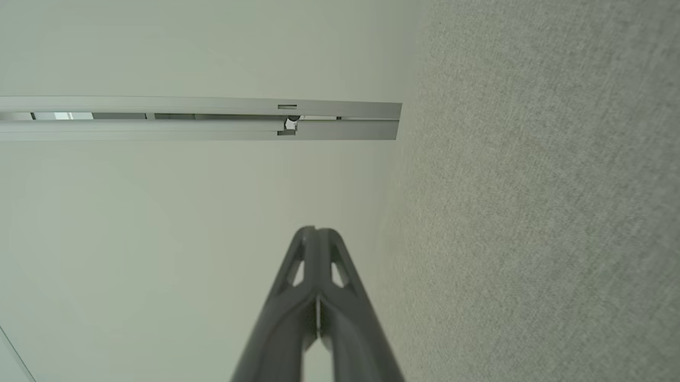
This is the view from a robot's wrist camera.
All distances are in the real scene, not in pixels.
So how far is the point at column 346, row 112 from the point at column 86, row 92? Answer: 47.6 centimeters or so.
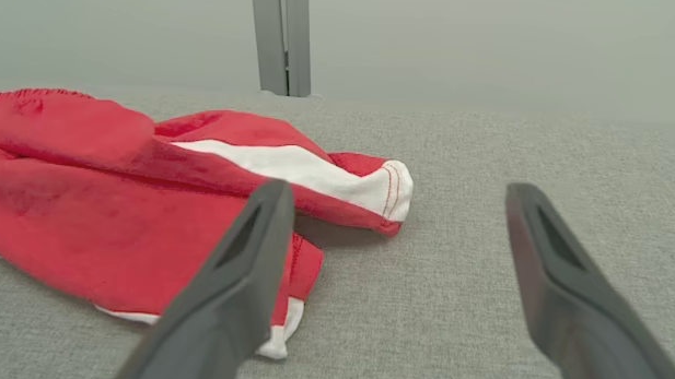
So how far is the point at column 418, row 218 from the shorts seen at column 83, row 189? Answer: 17.8 centimeters or so.
